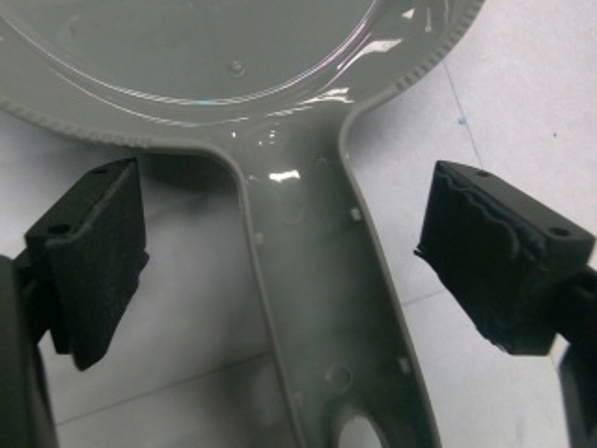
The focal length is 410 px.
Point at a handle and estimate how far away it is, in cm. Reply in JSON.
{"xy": [346, 359], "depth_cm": 8.5}
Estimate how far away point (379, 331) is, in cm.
8.5
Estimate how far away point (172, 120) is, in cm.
10.9
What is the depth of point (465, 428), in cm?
11.9
